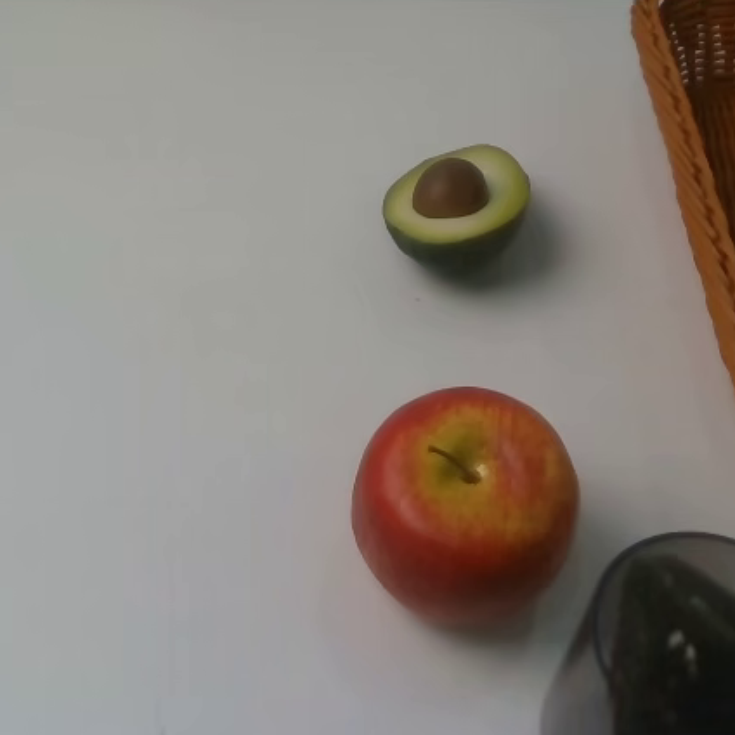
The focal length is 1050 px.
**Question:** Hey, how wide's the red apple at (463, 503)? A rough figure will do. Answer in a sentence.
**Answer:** The breadth of the red apple at (463, 503) is about 76 millimeters.

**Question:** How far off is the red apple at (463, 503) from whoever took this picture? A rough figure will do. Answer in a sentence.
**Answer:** Seen from the camera, the red apple at (463, 503) lies at a depth of 347 millimeters.

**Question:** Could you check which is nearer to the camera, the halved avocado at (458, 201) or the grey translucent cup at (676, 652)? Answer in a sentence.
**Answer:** Of the halved avocado at (458, 201) and the grey translucent cup at (676, 652), the camera is closer to the grey translucent cup.

